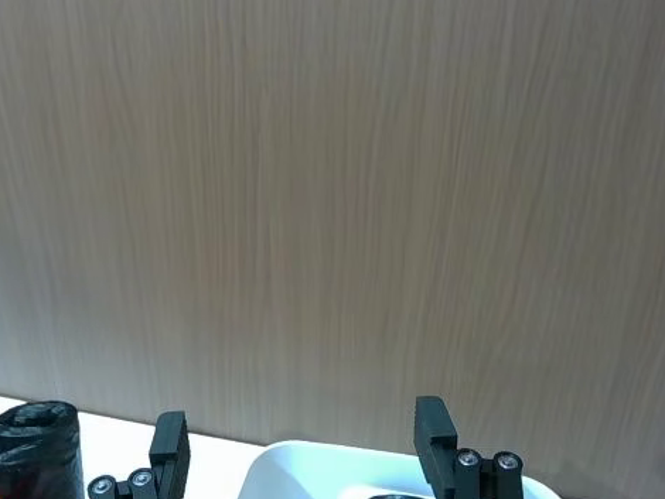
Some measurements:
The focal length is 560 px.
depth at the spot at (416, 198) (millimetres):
390
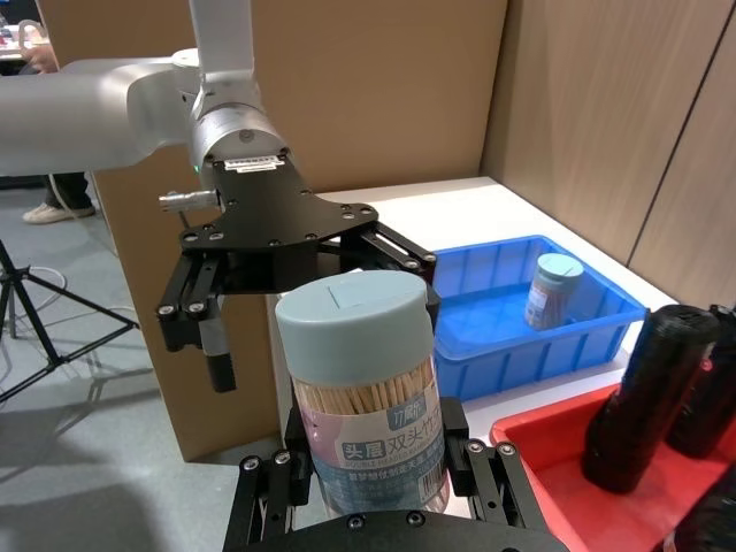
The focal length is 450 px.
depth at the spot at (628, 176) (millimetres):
632
